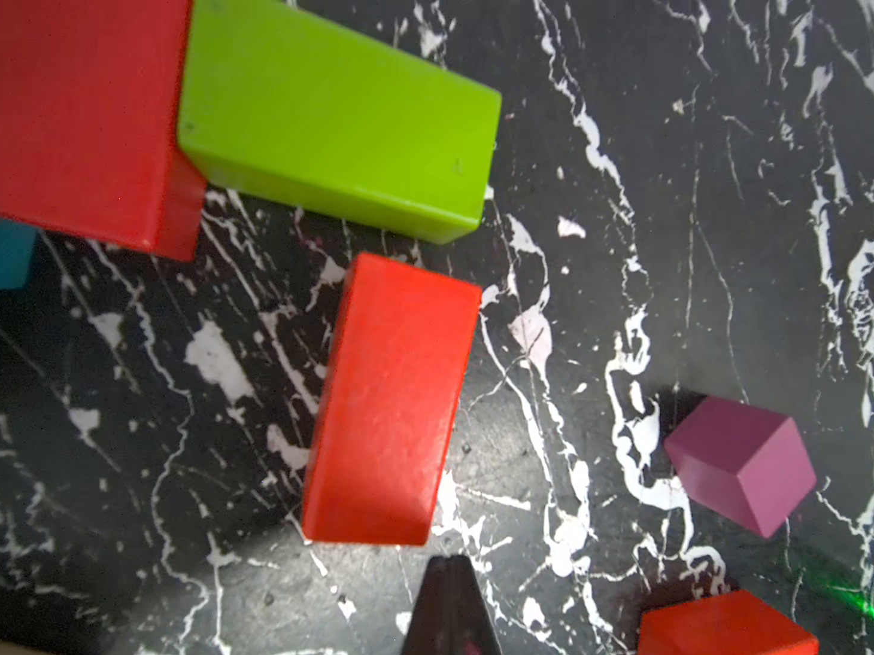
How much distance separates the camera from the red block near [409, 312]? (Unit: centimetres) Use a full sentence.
The camera is separated from the red block near [409, 312] by 8.5 centimetres.
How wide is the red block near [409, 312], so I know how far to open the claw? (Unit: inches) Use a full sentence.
Edge to edge, the red block near [409, 312] spans 1.1 inches.
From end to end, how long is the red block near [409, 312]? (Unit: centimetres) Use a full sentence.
The longest measurement of the red block near [409, 312] is around 5.6 centimetres.
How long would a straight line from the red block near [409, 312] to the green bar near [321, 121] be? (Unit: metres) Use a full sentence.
The real-world distance between the red block near [409, 312] and the green bar near [321, 121] is approximately 0.038 metres.
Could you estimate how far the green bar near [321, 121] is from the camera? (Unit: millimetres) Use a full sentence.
The z-distance from the camera to the green bar near [321, 121] is 76 millimetres.
